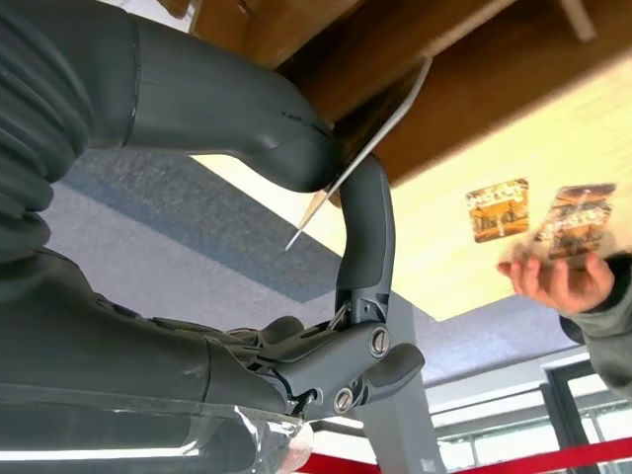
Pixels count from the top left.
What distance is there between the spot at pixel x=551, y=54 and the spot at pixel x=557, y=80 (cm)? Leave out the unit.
1.1
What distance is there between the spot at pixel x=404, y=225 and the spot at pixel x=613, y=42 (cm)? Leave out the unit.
32.7
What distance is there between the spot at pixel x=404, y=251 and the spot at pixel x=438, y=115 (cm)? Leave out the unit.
34.5
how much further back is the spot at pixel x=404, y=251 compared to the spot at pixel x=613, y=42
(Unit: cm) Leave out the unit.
36.6
